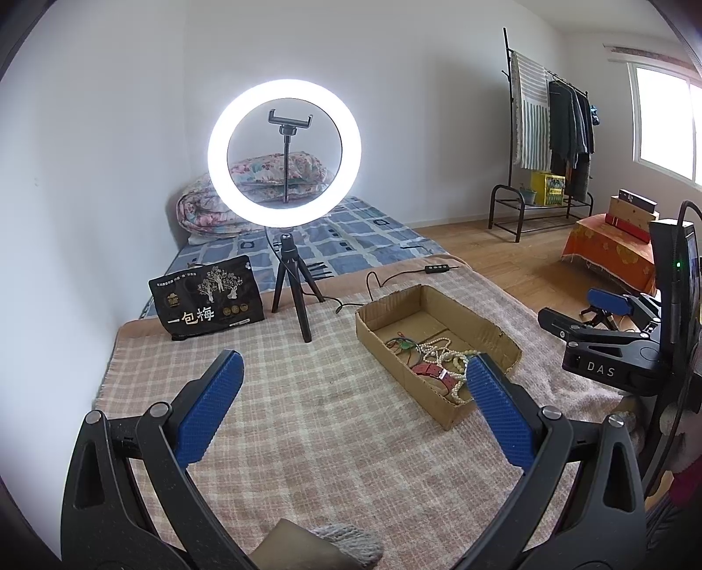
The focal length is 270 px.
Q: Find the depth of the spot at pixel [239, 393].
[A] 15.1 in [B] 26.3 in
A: A
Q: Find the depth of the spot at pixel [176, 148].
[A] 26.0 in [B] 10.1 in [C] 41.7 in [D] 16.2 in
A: C
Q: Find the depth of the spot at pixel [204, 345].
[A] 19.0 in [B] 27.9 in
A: A
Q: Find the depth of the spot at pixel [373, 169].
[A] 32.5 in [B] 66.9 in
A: B
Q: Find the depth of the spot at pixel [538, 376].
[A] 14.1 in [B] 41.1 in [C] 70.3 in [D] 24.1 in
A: A
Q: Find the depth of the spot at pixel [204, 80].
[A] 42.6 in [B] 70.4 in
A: A
